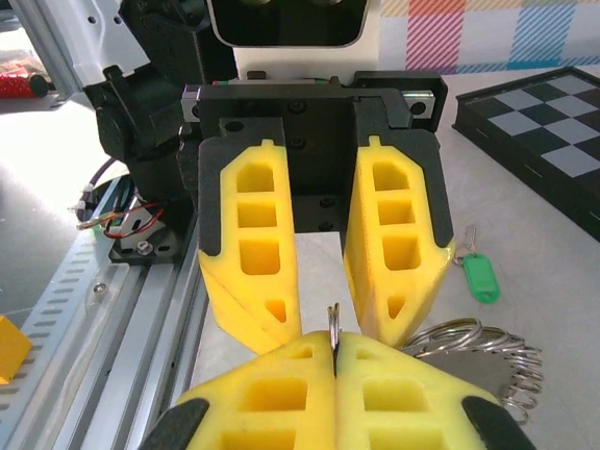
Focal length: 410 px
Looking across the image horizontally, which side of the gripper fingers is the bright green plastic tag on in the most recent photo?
Right
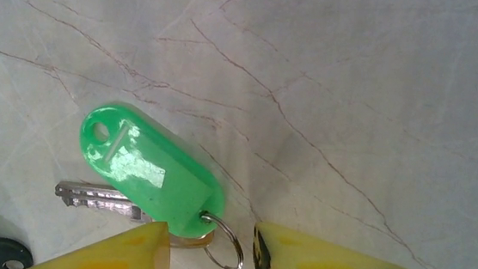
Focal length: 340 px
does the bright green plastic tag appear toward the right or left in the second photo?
Left
